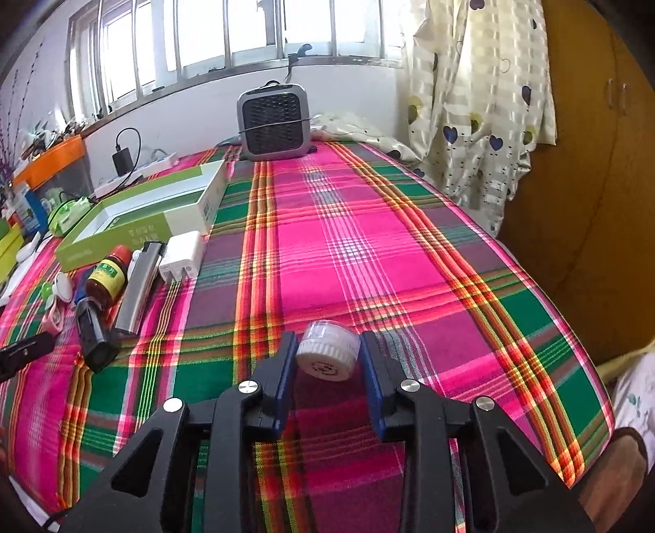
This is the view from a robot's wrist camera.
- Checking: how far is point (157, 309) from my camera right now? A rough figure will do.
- 6in
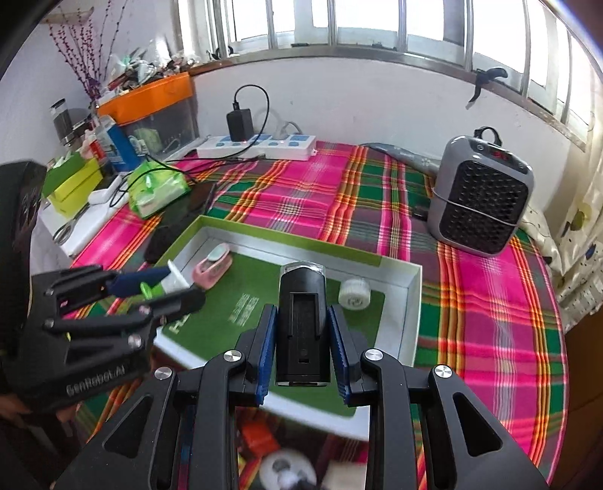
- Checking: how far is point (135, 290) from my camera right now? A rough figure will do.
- 5in
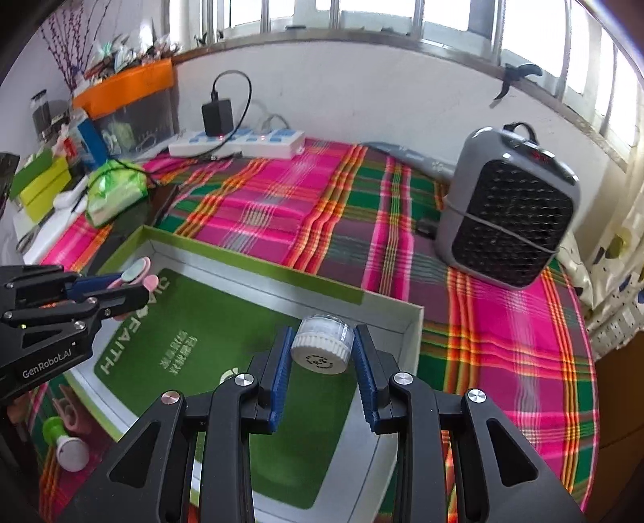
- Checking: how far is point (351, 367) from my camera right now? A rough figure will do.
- 6in
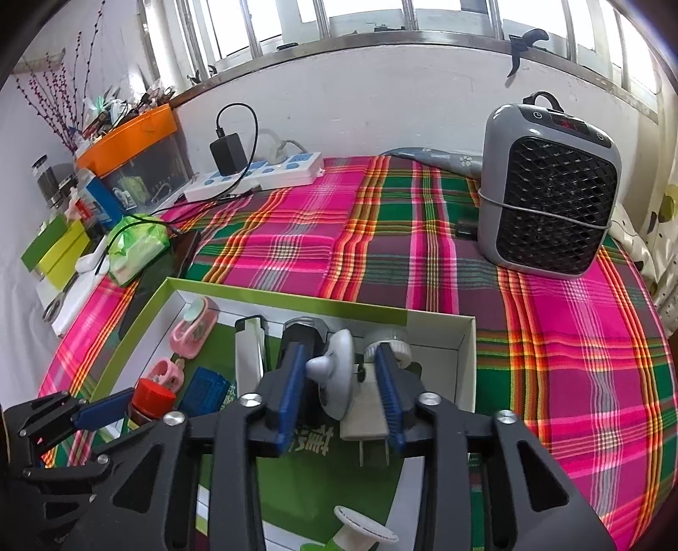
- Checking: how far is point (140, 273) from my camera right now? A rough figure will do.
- 11in
